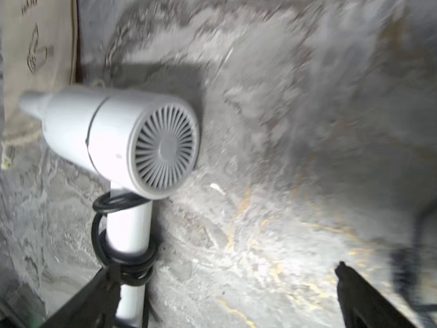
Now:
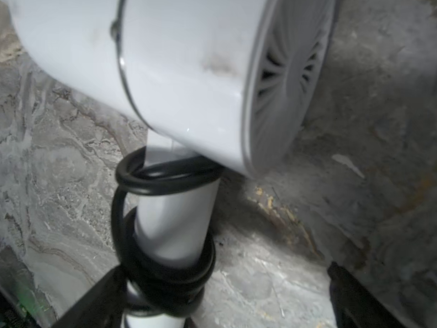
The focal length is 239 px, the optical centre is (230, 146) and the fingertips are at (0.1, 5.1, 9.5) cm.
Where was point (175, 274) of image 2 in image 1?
[131, 259]
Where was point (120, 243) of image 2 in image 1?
[97, 249]
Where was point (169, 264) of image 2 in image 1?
[127, 255]
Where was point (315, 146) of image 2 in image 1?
[202, 181]
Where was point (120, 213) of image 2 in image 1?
[97, 230]
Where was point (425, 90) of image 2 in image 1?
[241, 147]
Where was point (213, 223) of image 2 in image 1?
[157, 233]
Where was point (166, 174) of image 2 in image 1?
[117, 201]
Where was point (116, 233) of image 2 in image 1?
[94, 242]
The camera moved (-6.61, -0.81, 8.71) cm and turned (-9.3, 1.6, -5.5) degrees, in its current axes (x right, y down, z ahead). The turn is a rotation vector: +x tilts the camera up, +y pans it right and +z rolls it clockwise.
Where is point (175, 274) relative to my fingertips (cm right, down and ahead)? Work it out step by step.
Match in image 1: (131, 259)
Lens distortion: small, but non-square pixels can throw off triangulation
Estimated depth ≈ 10.0 cm
Right of the camera ≈ -2.3 cm
Down from the camera ≈ 5.0 cm
Offset = (right, down, depth) − fingertips = (-2.3, 5.0, 10.0) − (0.1, 5.1, 9.5) = (-2.4, -0.1, 0.5) cm
Would closing now pinch that exact spot? maybe
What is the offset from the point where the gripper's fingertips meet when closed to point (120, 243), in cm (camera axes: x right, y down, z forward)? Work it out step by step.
Match in image 1: (97, 249)
Lens distortion: small, but non-square pixels can throw off triangulation
Estimated depth ≈ 9.4 cm
Right of the camera ≈ -4.3 cm
Down from the camera ≈ 3.6 cm
Offset = (right, down, depth) − fingertips = (-4.3, 3.6, 9.4) − (0.1, 5.1, 9.5) = (-4.4, -1.5, -0.1) cm
Would closing now pinch that exact spot? maybe
